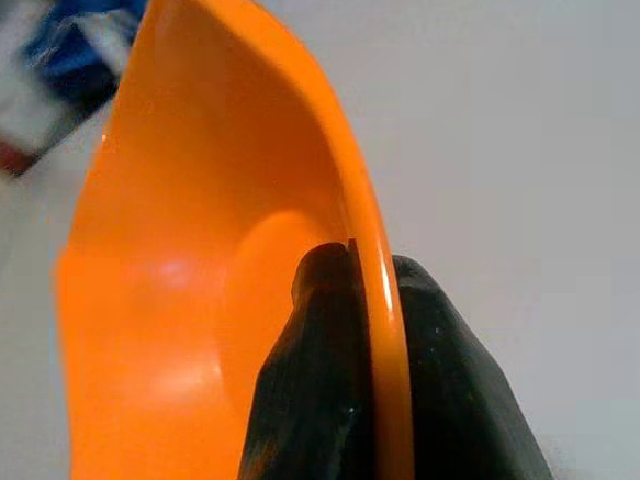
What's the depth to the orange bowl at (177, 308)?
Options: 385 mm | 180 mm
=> 180 mm
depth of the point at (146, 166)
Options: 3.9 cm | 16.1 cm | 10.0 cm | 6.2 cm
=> 16.1 cm
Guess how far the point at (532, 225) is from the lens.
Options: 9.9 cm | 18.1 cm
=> 18.1 cm
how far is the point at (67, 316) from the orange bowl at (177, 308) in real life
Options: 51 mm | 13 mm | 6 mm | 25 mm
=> 51 mm
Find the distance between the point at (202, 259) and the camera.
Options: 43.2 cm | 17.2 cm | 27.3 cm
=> 17.2 cm
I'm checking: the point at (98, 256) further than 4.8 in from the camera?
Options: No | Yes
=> Yes
